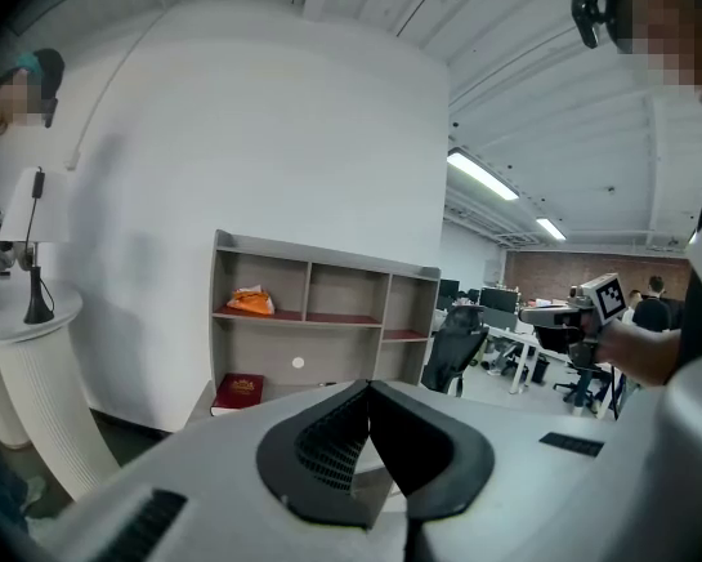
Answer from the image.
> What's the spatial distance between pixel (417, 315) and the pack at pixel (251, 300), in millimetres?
751 mm or so.
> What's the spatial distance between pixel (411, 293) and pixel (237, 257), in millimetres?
796 mm or so.
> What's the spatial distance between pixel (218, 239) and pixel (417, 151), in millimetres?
996 mm or so.
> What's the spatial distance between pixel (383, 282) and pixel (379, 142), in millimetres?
670 mm or so.
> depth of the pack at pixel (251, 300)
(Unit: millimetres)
Somewhere near 658 mm.
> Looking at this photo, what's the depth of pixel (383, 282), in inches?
Close to 31 in.
